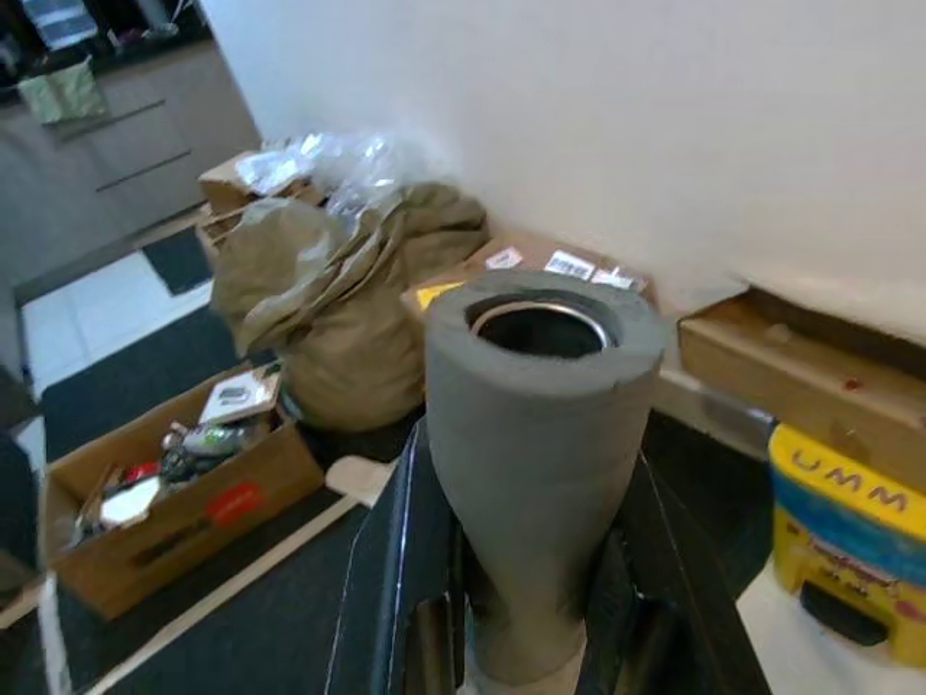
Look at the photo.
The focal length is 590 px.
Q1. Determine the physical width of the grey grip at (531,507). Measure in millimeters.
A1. 23 millimetres wide.

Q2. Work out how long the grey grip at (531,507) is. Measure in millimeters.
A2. Roughly 54 millimetres.

